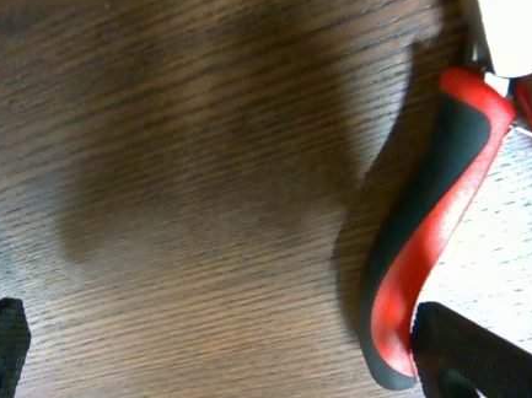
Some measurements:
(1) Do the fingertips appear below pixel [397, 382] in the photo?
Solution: no
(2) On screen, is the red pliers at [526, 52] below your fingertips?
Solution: no
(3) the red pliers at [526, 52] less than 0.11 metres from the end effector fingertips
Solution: yes
